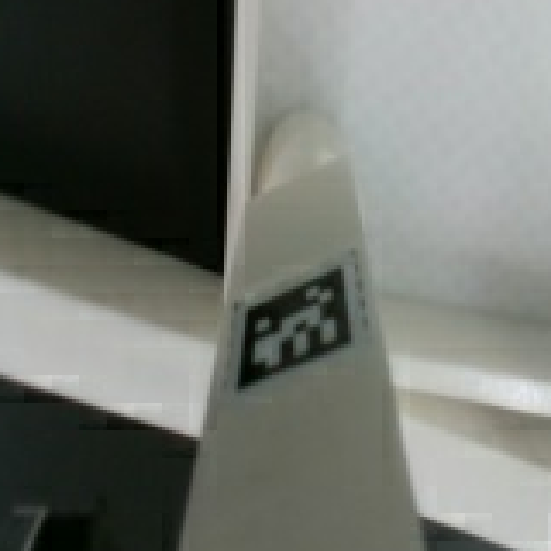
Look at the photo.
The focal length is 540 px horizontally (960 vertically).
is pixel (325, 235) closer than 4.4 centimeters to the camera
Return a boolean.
False
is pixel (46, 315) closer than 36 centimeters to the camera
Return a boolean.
True
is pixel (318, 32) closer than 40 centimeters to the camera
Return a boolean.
True
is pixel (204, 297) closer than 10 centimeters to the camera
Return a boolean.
False
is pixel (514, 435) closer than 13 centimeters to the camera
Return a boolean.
False
